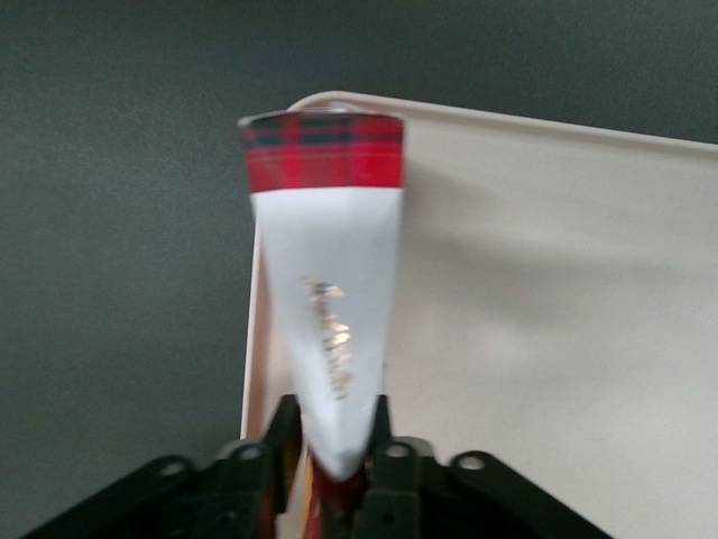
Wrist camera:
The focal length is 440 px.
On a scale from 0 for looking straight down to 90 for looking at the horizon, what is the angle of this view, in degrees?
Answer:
10
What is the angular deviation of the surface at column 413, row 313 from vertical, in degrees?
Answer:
90
